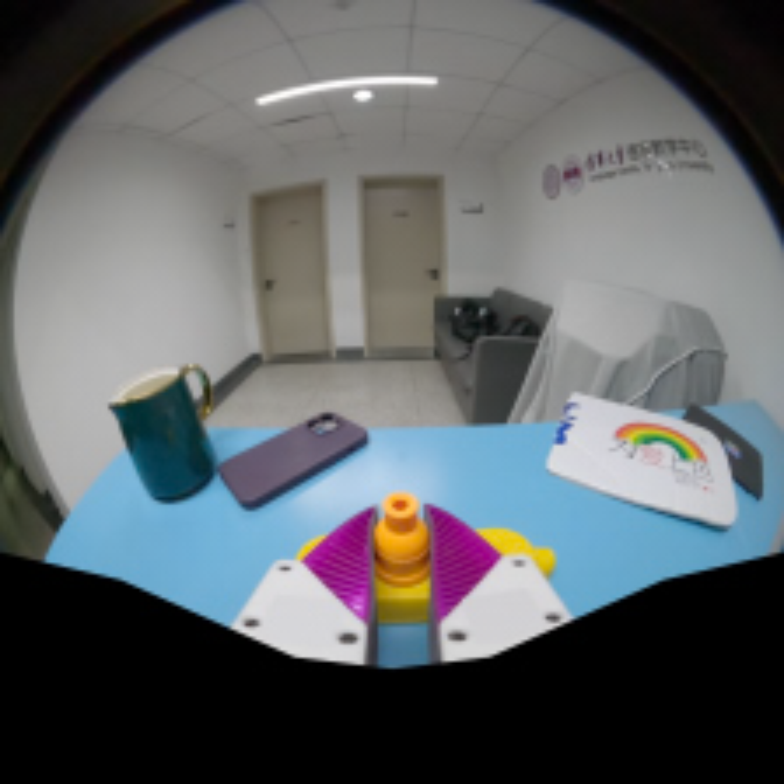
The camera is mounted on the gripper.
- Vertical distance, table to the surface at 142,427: 87 millimeters.
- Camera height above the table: 196 millimeters.
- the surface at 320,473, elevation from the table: 0 millimeters.
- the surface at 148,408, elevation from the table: 101 millimeters.
